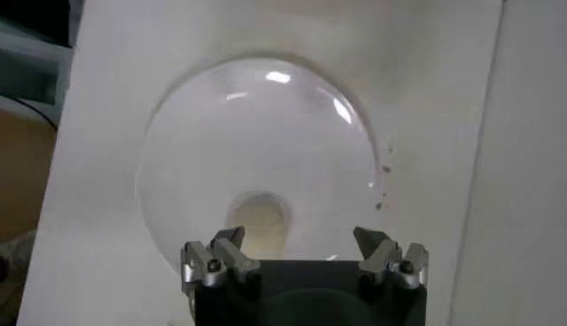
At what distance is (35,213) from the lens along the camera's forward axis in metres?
0.922

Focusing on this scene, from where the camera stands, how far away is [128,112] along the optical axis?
1.223 ft

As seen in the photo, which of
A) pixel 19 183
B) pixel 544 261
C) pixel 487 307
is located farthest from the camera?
pixel 19 183

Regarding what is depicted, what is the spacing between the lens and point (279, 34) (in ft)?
1.323

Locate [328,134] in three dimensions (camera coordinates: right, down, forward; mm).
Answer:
(59, -43, 412)

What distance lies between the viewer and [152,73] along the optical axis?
377 mm

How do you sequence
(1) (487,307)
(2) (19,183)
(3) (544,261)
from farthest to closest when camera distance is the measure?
(2) (19,183) > (1) (487,307) > (3) (544,261)

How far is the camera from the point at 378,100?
0.432 meters

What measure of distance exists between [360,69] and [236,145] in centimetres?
21.3

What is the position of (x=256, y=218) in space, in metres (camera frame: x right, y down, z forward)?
(-0.042, 0.075, 0.401)

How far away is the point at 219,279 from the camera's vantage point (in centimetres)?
13.9

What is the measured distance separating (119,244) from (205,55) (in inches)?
10.73

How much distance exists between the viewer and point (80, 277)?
14.45 inches

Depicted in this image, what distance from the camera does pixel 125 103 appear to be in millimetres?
372

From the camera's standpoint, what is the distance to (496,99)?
461 mm

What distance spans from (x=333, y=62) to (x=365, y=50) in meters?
0.053

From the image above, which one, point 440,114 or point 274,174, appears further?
point 440,114

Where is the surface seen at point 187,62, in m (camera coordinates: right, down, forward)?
(-0.132, -0.135, 0.384)

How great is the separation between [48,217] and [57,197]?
0.027m

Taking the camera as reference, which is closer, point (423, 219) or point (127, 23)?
point (127, 23)

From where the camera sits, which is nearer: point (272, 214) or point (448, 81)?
point (272, 214)

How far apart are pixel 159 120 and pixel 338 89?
248mm

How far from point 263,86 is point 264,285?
0.295 metres
